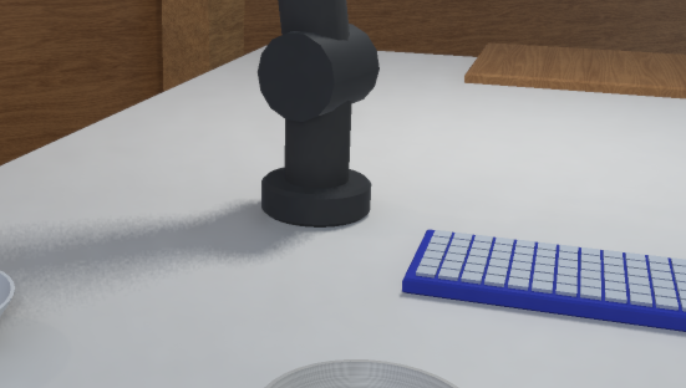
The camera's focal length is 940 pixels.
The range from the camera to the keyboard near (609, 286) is 79.1 cm.
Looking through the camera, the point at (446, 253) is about 85.6 cm away.
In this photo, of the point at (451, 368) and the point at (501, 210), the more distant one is the point at (501, 210).
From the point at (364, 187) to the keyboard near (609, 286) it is 27.7 cm.
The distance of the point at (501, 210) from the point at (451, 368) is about 37.0 cm.
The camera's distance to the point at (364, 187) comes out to 96.8 cm.
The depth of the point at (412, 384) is 59.4 cm.
